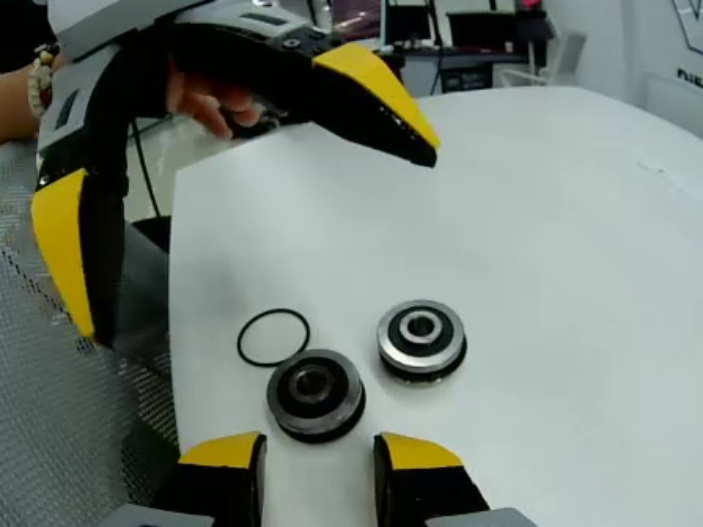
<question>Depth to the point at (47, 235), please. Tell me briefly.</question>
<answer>The point at (47, 235) sits about 6.1 centimeters away.</answer>
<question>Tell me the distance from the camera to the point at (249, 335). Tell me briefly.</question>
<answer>Roughly 18.8 centimeters.</answer>
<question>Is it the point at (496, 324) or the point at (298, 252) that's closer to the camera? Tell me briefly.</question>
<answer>The point at (496, 324) is the nearer one.</answer>
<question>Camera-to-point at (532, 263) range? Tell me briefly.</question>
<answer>Roughly 19.8 centimeters from the viewpoint.</answer>
